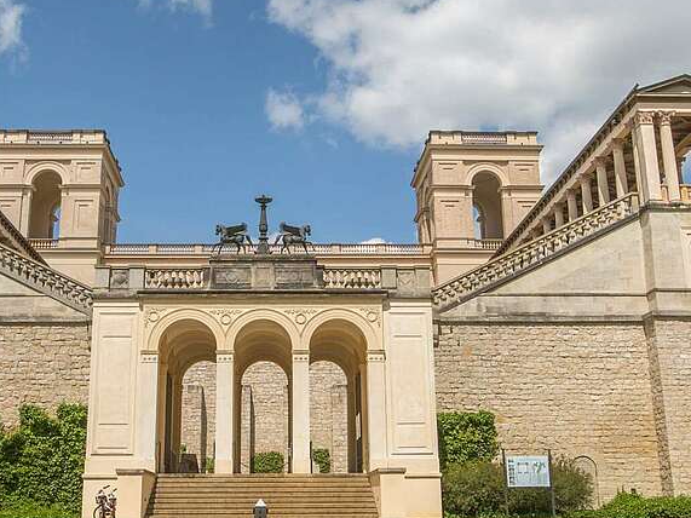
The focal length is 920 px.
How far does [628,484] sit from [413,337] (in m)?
7.84

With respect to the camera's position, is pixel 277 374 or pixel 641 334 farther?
pixel 277 374

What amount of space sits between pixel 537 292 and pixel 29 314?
1339cm

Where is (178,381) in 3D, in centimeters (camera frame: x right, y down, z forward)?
(-464, 339, 2522)

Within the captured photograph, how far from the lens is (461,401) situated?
23.8 metres

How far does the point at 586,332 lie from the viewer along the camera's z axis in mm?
24802

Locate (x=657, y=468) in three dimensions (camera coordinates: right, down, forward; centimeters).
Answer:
(793, 537, 2416)

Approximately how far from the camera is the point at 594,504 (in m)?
23.5

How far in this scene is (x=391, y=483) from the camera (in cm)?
1900

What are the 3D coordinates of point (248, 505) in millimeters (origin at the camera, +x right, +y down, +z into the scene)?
(-1992, 5007, 18640)

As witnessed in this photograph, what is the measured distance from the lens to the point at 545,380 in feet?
79.8

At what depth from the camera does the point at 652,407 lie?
24.5m

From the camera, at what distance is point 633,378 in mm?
24694

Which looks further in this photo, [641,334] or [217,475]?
[641,334]

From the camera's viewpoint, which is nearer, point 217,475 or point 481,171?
point 217,475

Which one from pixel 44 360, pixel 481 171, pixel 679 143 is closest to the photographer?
pixel 44 360

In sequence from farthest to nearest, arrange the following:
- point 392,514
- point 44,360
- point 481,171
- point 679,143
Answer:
point 481,171
point 679,143
point 44,360
point 392,514

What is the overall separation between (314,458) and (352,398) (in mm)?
4397

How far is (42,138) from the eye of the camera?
42.6m

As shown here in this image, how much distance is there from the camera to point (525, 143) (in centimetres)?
4405

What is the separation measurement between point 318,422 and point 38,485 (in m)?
10.2

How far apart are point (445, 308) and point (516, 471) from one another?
532 cm

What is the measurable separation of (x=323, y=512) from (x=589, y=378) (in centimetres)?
924
